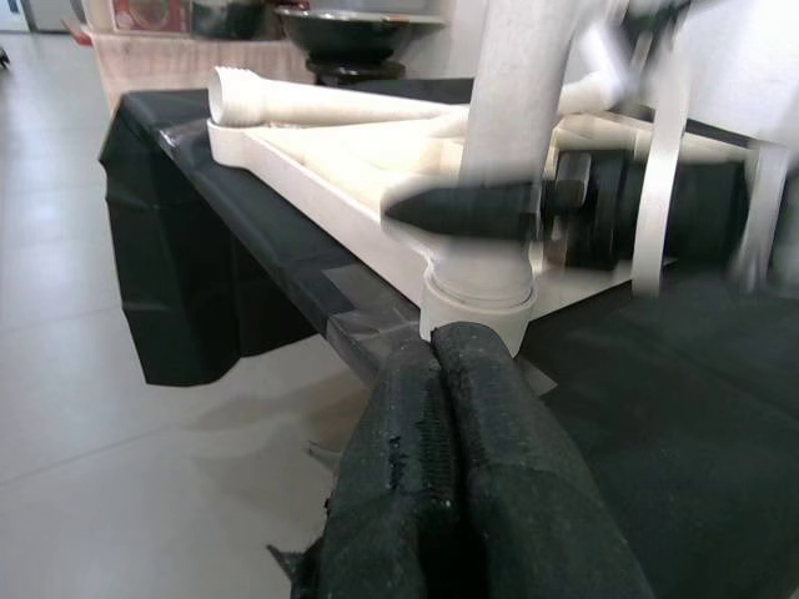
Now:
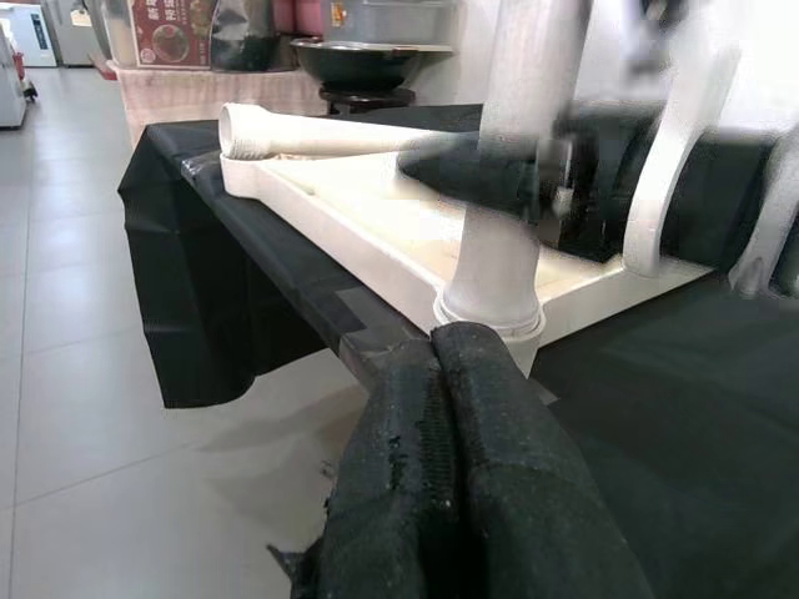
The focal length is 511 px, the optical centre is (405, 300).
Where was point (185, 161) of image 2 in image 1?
[164, 132]
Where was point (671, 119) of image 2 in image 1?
moved
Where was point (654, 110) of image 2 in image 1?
moved
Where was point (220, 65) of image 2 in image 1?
[201, 33]
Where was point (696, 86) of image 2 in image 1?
moved
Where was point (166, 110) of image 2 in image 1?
[145, 79]
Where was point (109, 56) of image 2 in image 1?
[83, 20]
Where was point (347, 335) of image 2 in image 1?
[335, 316]
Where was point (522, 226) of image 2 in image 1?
moved
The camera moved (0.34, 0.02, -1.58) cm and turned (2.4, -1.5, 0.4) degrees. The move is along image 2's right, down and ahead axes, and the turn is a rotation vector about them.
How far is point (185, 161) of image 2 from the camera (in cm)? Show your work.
Same point in image 1: (164, 132)
Lens distortion: small
Without the rotation = (164, 132) rotated by (-2.4, 1.5, -0.4) degrees = (182, 159)
Parallax in x = 182 - 185 = -3 px, too small to triangulate
Estimated depth ~ 56.6 cm
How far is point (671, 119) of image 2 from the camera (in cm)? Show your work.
Same point in image 1: it moved, so can't triangulate
Estimated depth ~ 15.2 cm
